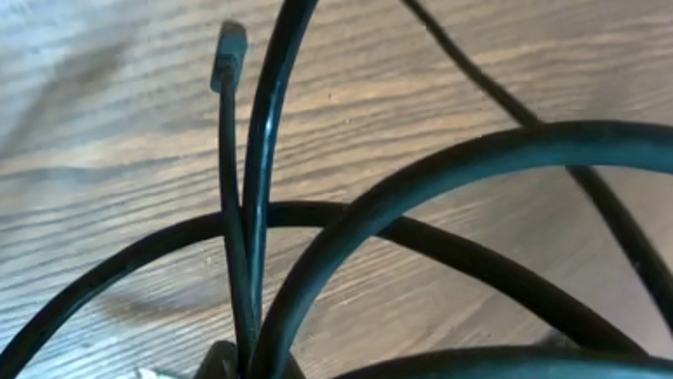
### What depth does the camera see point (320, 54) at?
10.4 inches

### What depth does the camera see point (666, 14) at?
18.7 inches

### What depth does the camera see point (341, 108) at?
11.0 inches

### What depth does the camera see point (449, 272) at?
14.4 inches

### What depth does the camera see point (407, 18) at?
11.6 inches

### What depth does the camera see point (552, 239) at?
17.3 inches

